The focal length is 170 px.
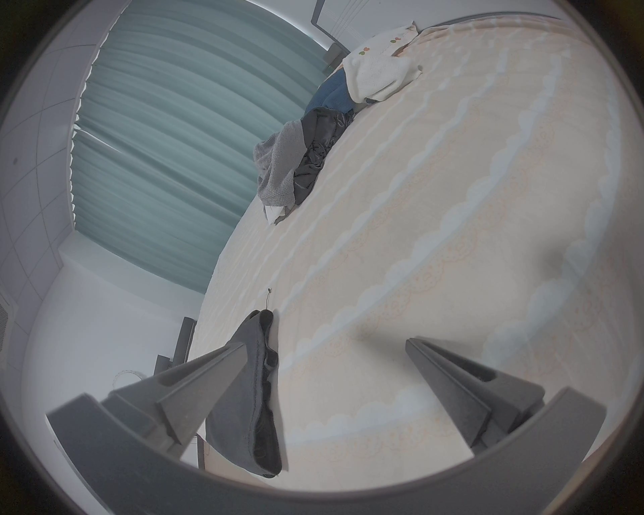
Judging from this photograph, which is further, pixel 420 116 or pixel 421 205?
pixel 420 116

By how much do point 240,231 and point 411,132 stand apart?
1026 millimetres

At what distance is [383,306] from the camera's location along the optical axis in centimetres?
11.8

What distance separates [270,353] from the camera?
0.18m

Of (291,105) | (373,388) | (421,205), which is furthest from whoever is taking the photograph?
(291,105)

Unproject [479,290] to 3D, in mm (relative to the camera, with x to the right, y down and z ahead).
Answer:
(85, 17, 73)

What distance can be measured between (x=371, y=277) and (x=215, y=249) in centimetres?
225.2

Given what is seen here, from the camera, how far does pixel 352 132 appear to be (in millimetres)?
310

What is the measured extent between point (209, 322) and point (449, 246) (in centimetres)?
87.5

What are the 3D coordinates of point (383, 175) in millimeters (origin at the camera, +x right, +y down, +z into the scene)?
(69, -93, 178)

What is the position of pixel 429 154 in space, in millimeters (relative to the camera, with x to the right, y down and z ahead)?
(104, -99, 135)

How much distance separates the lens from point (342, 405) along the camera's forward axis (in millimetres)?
102

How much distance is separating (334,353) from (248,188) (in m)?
1.74

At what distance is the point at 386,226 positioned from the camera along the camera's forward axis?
0.15 meters

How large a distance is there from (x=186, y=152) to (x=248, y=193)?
711mm

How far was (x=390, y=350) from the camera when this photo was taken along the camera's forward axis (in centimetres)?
9.9

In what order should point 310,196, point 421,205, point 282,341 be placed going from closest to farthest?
1. point 421,205
2. point 282,341
3. point 310,196

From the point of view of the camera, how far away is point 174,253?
184.5 cm

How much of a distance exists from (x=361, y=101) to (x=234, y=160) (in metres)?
1.44

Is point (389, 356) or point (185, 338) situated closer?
point (389, 356)

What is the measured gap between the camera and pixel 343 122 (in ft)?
1.13

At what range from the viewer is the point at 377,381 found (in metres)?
0.09

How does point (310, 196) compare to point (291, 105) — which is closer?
point (310, 196)
